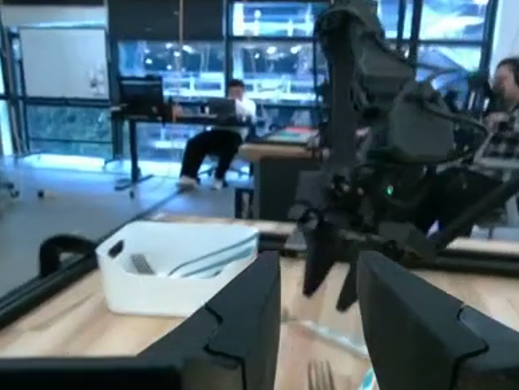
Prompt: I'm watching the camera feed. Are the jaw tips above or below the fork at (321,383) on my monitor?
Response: above

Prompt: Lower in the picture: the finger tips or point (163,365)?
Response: point (163,365)

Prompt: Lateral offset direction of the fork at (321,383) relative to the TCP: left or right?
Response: right

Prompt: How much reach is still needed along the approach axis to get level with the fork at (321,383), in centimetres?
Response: 23.9 cm

